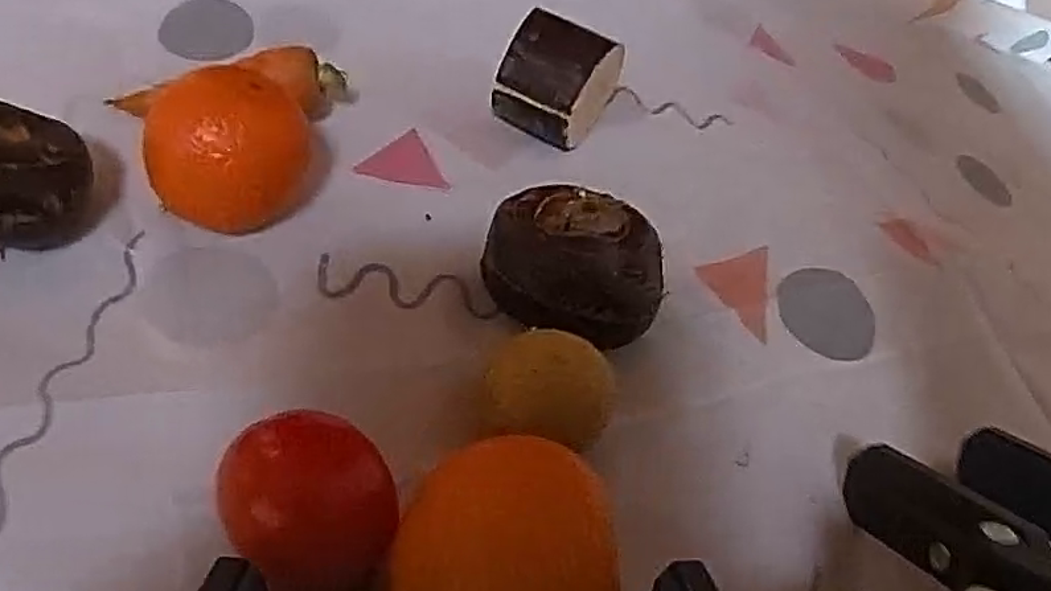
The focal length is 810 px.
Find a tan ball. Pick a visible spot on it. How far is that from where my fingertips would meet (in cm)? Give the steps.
Where the fingertips would meet: pixel (453, 570), depth ≈ 13.1 cm
Tan ball: pixel (546, 382), depth ≈ 15.0 cm
Ahead = object depth - fingertip depth = 15.0 - 13.1 = 1.9 cm
Right of the fingertips ≈ 1.7 cm
Down from the fingertips ≈ -3.0 cm
Straight-line distance = √(ahead² + right² + down²) = √(1.9² + 1.7² + (-3.0)²) = 3.9 cm
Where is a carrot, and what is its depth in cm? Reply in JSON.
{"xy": [304, 66], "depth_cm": 20.2}
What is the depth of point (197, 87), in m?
0.17
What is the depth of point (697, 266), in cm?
20.6
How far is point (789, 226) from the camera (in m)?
0.23
